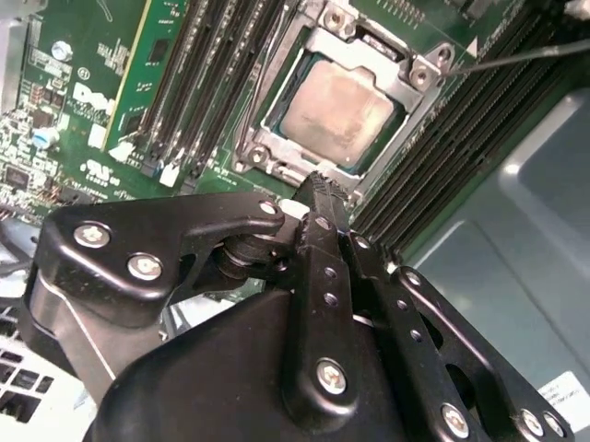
(1) Between the cpu cover located at (406, 92) and the spot at pixel (470, 401), what's closest to the camera?
Solution: The spot at pixel (470, 401)
(2) Please tell me the depth of the spot at pixel (116, 78) as seen from the camera.
Solution: 16.8 centimetres
(3) How far from the camera would you say the spot at pixel (64, 47) is?
Solution: 15.9 centimetres
(4) Give me the depth of the spot at pixel (548, 270).
Solution: 14.7 centimetres
(5) The spot at pixel (173, 299) is how far from the camera?
Solution: 9.3 centimetres
(6) What distance separates the spot at pixel (497, 107) from the camera?
Solution: 17.4 centimetres
(7) From where this photo was taken, how far away is the spot at pixel (389, 32)?
Solution: 15.6 centimetres
